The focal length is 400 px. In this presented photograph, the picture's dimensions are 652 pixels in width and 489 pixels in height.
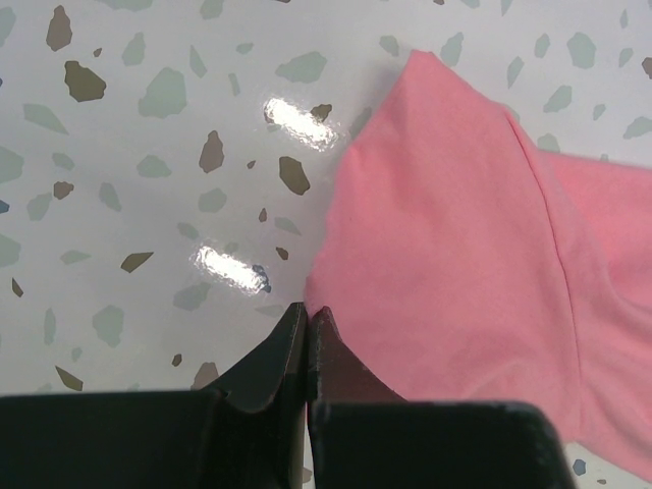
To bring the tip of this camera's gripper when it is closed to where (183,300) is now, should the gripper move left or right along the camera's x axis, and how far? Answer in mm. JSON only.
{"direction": "left", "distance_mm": 70}

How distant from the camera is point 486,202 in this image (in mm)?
195

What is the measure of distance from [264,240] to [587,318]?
0.171 m

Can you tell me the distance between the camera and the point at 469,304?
202mm

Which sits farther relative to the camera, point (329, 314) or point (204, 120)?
point (204, 120)

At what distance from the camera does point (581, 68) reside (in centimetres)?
19.5

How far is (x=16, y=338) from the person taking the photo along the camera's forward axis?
0.687ft

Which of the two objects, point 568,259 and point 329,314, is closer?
point 329,314

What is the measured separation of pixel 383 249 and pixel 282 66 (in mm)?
103

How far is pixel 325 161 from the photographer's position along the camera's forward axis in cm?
20.0

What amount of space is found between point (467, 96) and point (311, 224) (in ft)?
0.320

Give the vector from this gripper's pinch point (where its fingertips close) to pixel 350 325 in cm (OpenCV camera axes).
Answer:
(1.8, 1.6, 5.6)

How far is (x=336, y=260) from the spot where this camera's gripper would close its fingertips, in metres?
0.059

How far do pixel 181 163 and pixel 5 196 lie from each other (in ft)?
0.304

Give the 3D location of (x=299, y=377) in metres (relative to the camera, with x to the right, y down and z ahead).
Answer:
(-0.007, 0.027, 0.084)

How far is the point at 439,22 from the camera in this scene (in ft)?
0.632

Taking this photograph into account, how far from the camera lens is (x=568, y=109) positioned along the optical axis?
0.198 m

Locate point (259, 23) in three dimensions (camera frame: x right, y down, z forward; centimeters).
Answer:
(-3.6, -10.9, 19.2)

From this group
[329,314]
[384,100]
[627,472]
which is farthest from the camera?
[627,472]

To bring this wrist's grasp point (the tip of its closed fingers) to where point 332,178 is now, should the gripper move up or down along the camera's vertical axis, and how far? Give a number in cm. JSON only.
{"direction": "up", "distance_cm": 5.9}

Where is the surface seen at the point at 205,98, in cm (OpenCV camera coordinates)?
(-6.3, -7.4, 19.6)

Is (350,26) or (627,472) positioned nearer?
(350,26)

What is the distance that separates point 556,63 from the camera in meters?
0.195

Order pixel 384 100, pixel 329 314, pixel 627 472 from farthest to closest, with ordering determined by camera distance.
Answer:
pixel 627 472 → pixel 384 100 → pixel 329 314

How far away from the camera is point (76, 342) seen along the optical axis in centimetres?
21.0

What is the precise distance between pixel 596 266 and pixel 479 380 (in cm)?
8.3

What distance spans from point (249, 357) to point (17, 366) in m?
0.194
